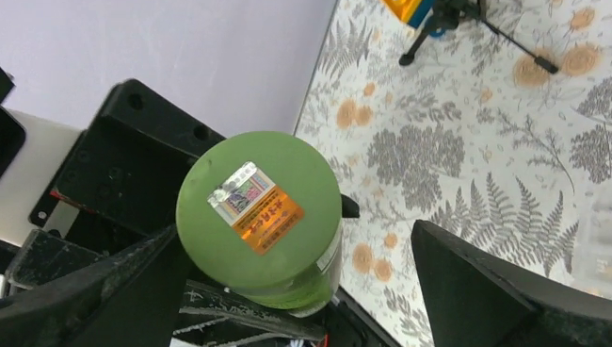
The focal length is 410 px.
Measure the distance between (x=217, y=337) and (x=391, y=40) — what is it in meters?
0.490

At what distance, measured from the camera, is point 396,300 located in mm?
494

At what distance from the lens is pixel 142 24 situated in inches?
25.06

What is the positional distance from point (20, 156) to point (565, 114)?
413mm

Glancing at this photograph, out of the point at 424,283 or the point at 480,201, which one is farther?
the point at 480,201

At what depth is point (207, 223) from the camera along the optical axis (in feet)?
0.387

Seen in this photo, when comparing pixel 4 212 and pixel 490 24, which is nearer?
pixel 4 212

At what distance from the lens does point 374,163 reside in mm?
564

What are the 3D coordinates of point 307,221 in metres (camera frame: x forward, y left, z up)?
(0.115, 0.000, -0.013)

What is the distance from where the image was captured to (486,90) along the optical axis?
0.440 meters

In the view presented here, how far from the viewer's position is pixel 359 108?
0.607 metres

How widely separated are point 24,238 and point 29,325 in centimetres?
13.2

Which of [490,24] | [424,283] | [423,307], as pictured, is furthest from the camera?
[423,307]

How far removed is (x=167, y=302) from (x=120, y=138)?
9.6cm

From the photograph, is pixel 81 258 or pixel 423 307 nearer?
pixel 81 258

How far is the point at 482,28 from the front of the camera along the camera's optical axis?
1.495 ft

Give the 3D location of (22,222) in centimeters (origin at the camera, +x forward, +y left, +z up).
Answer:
(17.2, 12.2, -2.1)

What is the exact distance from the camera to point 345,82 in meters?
0.645

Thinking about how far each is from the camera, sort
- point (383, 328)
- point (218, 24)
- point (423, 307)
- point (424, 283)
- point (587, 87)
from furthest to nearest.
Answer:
point (218, 24) > point (383, 328) > point (423, 307) > point (587, 87) > point (424, 283)

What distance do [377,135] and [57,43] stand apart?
48.1 centimetres

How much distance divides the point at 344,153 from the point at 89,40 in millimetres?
418

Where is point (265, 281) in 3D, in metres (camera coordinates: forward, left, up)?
(0.110, 0.011, -0.029)

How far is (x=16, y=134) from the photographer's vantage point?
0.559ft
